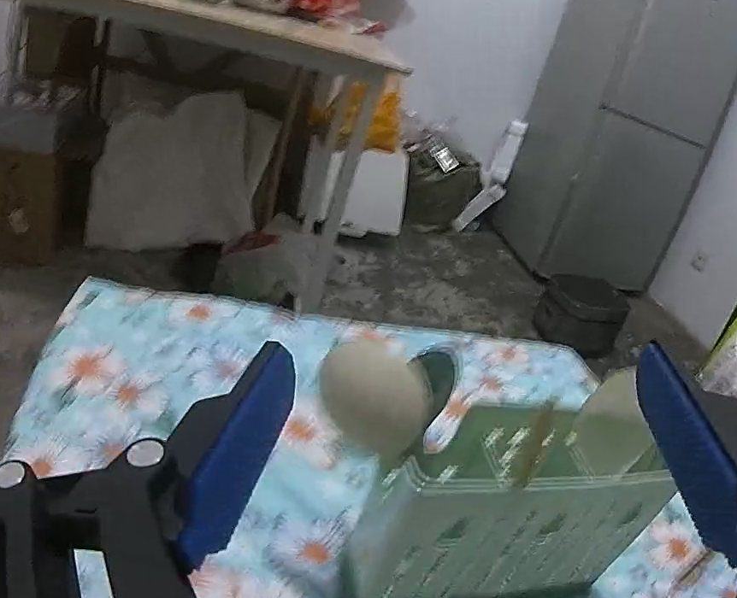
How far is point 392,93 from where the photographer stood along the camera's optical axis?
1898 mm

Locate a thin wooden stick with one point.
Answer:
(538,443)

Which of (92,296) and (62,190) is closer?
(92,296)

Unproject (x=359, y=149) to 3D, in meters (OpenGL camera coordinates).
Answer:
(-0.021, 0.287, -0.988)

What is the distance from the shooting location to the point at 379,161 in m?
1.822

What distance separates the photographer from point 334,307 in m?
1.500

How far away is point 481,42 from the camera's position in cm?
206.0

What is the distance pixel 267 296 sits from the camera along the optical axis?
130.6 cm

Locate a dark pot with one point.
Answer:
(580, 311)

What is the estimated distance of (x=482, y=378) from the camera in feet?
1.651

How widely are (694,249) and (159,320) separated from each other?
2.220m

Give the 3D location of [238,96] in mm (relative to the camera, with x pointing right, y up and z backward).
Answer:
(-402, 580, -1446)

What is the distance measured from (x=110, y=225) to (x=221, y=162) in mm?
379

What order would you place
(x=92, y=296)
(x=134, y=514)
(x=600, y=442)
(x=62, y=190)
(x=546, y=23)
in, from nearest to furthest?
(x=134, y=514) < (x=600, y=442) < (x=92, y=296) < (x=62, y=190) < (x=546, y=23)

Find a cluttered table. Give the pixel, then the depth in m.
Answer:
[166,12], 0.792 m

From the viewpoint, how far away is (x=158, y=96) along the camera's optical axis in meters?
1.376

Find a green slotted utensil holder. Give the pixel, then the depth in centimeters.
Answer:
(508,516), 24.0 centimeters

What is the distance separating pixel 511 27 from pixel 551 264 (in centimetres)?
106.7

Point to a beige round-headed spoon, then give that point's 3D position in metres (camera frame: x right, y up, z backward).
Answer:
[371, 396], at (0.000, -0.045, -0.241)

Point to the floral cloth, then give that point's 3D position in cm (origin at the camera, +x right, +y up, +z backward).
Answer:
[140,379], at (-18.2, -6.8, -38.7)

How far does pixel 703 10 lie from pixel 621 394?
6.423 feet

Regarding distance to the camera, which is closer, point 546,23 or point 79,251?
point 79,251

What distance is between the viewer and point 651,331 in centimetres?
189.1
